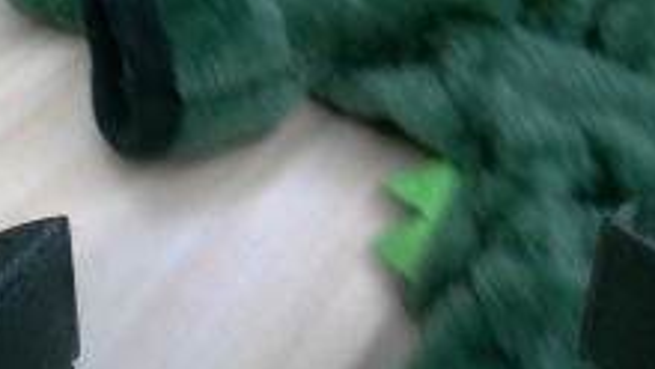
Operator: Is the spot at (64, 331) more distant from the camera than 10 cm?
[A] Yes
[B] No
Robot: B
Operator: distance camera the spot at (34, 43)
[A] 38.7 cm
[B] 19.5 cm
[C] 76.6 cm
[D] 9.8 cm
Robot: B
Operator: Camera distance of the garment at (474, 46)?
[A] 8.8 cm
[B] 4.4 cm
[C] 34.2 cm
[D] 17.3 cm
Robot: D
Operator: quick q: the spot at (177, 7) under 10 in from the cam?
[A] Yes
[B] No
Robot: A
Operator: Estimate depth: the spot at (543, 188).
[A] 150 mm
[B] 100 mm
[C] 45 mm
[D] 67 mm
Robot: A
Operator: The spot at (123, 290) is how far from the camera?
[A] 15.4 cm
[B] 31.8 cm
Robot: A
